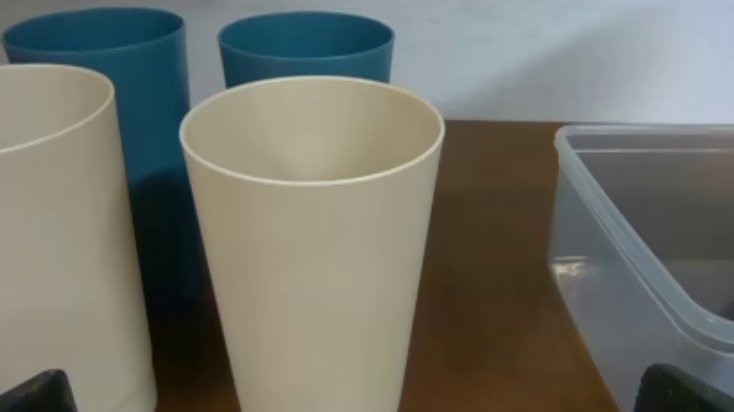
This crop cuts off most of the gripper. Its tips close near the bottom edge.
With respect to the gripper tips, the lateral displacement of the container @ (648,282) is 12.4 cm to the right.
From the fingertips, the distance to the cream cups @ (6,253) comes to 16.0 cm.
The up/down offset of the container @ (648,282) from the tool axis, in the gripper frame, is 7.2 cm down.
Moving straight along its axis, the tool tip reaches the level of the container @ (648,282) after 13.7 cm.
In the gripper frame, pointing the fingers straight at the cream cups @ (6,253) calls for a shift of 12.2 cm to the left and 3.4 cm down.
